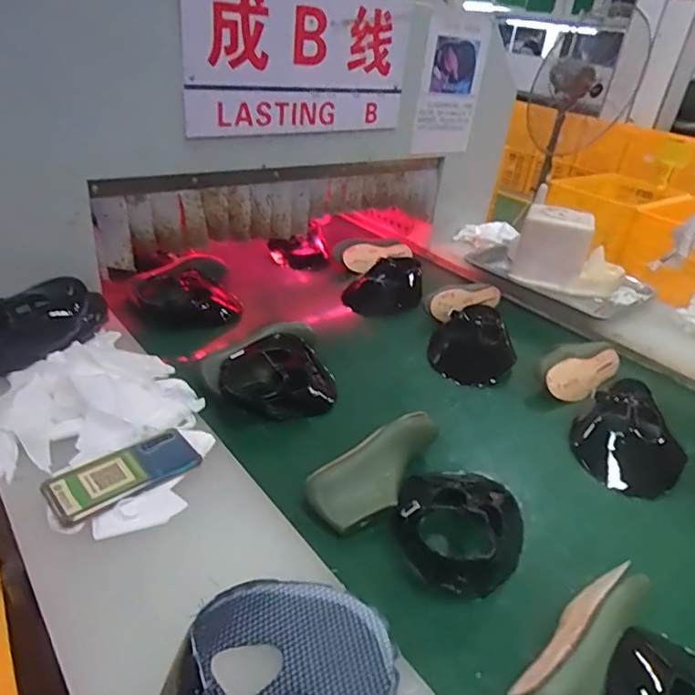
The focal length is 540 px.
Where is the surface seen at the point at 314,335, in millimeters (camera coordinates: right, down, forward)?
(-61, -23, 992)

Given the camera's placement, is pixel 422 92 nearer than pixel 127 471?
No

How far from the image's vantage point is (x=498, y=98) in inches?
53.01

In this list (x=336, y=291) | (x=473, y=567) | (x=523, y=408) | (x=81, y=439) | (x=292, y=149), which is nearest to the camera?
(x=473, y=567)

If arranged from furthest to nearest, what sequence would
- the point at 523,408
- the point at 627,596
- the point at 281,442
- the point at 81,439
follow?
the point at 523,408, the point at 281,442, the point at 81,439, the point at 627,596

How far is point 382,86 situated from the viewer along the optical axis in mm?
1131

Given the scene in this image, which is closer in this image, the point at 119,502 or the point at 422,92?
the point at 119,502

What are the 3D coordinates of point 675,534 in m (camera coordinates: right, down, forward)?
(0.441, 0.251, 0.731)

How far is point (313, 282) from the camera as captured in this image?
1.459 m

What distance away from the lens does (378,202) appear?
4.477 ft

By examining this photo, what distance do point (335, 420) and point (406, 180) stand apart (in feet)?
2.362

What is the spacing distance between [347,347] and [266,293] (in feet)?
1.608

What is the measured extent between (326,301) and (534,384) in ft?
2.035

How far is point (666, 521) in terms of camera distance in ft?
2.452

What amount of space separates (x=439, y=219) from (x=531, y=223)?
0.306 m

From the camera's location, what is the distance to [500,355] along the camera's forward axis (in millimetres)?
1045

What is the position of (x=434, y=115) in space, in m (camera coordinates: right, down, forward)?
(0.205, -0.545, 1.275)

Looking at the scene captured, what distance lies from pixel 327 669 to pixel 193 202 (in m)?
0.871

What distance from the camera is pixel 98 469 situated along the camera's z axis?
0.633m

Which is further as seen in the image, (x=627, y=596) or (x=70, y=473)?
(x=70, y=473)

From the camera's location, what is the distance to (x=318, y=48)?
1.004 m

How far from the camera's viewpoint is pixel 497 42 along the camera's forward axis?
123.7 centimetres

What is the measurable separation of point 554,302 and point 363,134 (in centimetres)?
57.9
